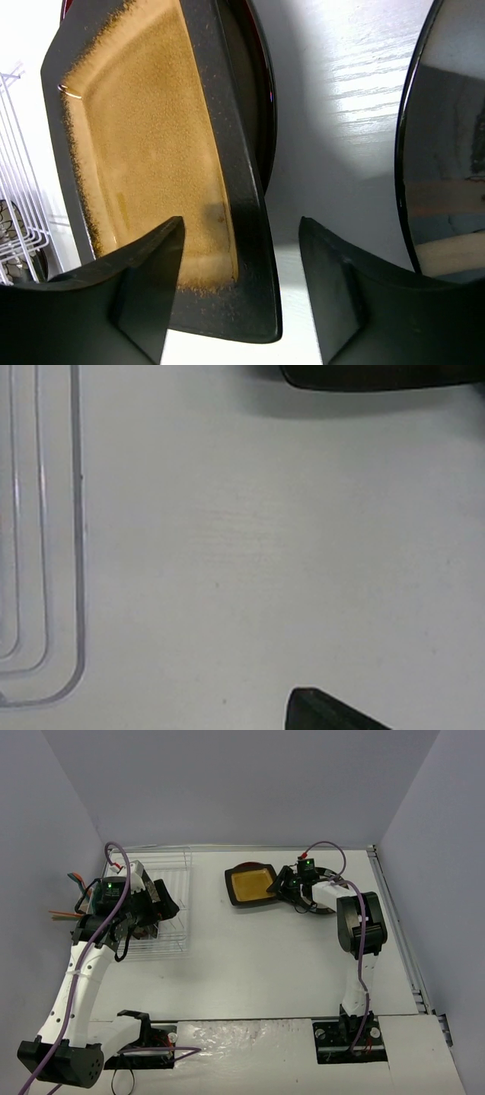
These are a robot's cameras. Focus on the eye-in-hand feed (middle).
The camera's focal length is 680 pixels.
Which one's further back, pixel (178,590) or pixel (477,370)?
The more distant is pixel (477,370).

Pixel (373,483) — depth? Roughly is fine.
0.50 meters, roughly.

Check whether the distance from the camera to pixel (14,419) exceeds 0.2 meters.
Yep.

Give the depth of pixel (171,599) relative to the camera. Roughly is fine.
It's about 0.41 meters away.

